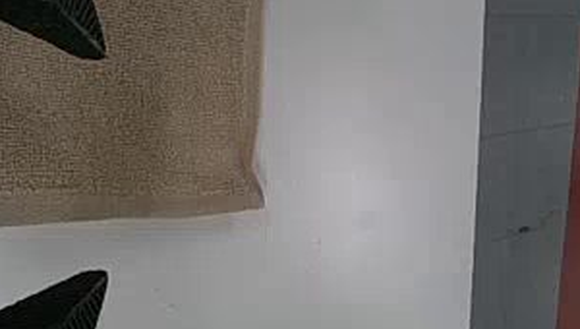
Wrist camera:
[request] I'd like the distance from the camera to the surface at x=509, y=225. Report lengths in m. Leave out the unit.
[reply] 1.73
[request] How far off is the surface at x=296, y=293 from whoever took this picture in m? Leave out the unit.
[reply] 0.30
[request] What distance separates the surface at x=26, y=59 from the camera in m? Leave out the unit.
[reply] 0.20
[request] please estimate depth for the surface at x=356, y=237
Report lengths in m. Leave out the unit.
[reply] 0.32
